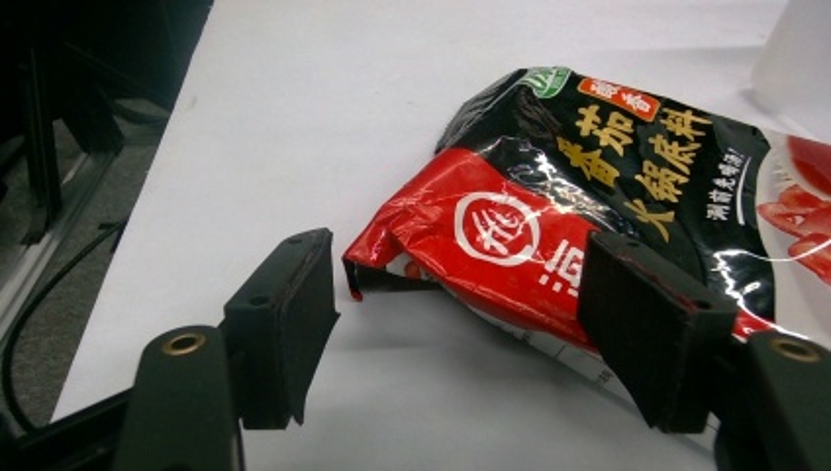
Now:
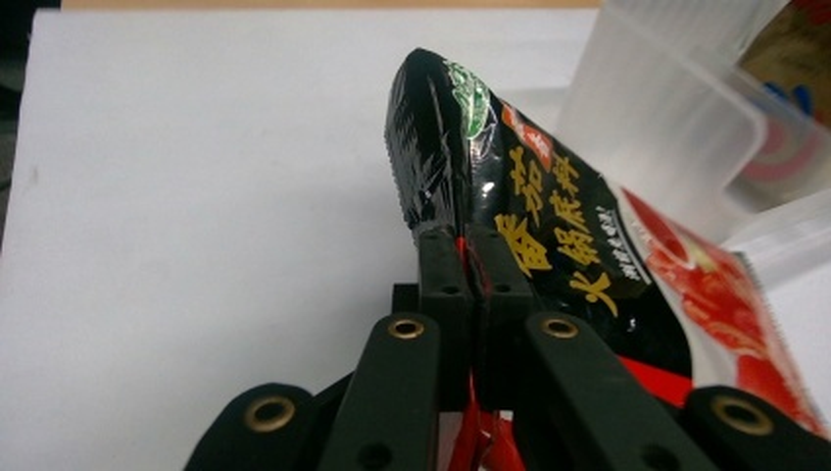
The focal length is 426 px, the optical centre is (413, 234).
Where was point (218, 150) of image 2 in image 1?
[355, 89]
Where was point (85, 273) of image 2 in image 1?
[218, 180]
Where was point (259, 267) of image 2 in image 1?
[386, 192]
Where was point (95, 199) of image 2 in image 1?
[238, 122]
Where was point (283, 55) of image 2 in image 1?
[426, 17]
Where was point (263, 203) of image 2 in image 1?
[395, 135]
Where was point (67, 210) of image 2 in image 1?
[213, 129]
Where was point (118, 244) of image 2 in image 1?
[252, 159]
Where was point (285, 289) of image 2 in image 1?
hidden
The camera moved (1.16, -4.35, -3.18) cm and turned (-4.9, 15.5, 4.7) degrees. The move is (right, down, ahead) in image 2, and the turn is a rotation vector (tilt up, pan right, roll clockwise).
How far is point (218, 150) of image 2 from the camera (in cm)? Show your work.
In image 1: (355, 89)
Lens distortion: small
With the camera's turn undone = (355, 89) rotated by (4.9, -15.5, -4.7) degrees = (210, 44)
Shift in y = 44 − 150 = -106 px
Pixels from centre = 44 − 234 = -190 px
Depth = (focal length × move down − pixels from centre × move ahead) / shift = (426 × (-4.35) − (-190) × (-3.18)) / (-106) = (-1853.1 − 604.2) / (-106) = -2457.3 / (-106) = 23.2 cm
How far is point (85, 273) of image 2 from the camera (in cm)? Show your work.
In image 1: (218, 180)
Lens distortion: small
With the camera's turn undone = (218, 180) rotated by (4.9, -15.5, -4.7) degrees = (43, 153)
Shift in y = 153 − 273 = -120 px
Pixels from centre = 153 − 234 = -81 px
Depth = (focal length × move down − pixels from centre × move ahead) / shift = (426 × (-4.35) − (-81) × (-3.18)) / (-120) = (-1853.1 − 257.58) / (-120) = -2110.68 / (-120) = 17.6 cm
